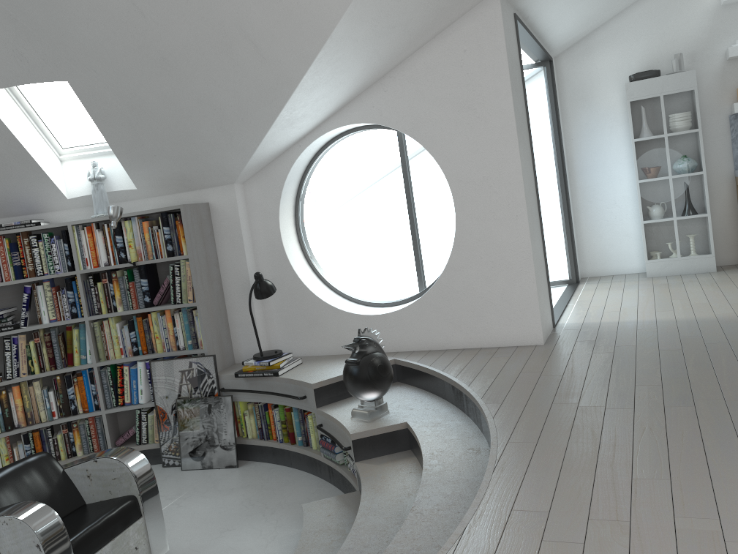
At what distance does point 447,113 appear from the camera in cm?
457

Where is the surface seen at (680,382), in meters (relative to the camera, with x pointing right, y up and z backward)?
(1.62, -0.55, -3.38)

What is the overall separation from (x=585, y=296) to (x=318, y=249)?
20072 millimetres

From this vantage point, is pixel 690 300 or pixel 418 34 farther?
pixel 690 300

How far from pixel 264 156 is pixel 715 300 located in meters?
3.74

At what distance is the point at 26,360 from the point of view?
513 centimetres

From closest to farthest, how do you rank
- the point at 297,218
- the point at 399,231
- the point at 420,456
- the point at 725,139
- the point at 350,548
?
the point at 350,548 → the point at 420,456 → the point at 297,218 → the point at 725,139 → the point at 399,231

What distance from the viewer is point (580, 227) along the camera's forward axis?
7.23m

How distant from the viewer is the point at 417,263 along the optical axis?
893 inches

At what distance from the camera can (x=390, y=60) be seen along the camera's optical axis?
449 cm

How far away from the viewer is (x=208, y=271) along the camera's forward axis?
5233mm

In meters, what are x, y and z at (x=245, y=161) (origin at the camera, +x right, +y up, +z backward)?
(-0.94, 0.88, -4.89)

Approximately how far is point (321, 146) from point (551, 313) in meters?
2.25

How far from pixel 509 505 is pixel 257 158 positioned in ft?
11.1

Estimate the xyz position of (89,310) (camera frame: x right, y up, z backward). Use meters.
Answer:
(-2.26, -0.27, -5.24)

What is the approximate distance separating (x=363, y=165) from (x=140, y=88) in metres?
32.7

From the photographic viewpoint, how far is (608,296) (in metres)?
6.01

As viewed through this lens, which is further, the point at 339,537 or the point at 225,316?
the point at 225,316

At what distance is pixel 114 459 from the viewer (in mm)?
3635

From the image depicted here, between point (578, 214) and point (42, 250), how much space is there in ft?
17.6

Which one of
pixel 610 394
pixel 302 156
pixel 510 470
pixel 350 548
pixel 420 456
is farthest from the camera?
pixel 302 156

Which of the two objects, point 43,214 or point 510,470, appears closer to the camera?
point 510,470

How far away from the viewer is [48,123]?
17.4 meters
